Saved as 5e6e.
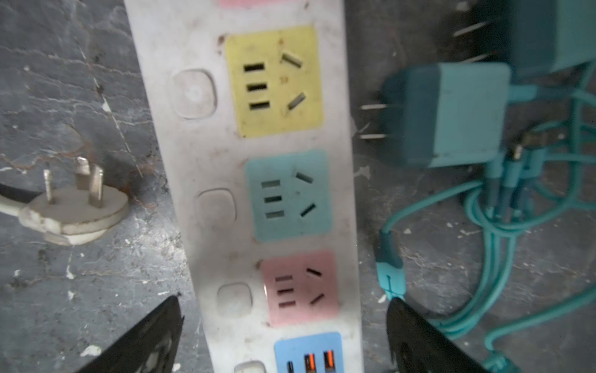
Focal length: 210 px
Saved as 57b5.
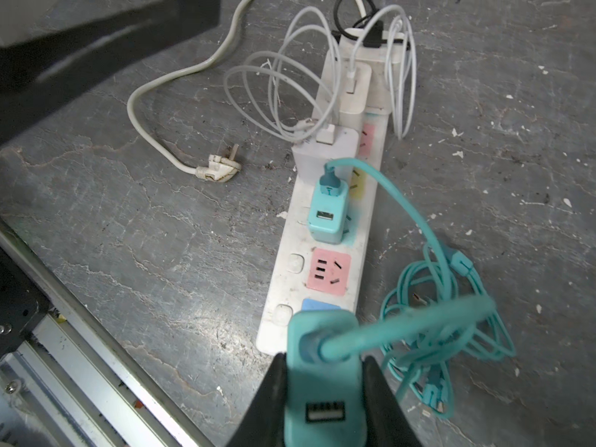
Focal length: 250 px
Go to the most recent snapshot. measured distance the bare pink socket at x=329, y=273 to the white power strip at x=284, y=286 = 4.1cm
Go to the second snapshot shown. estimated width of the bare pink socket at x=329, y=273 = 3.4cm
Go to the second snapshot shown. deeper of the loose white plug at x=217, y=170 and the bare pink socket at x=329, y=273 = The loose white plug
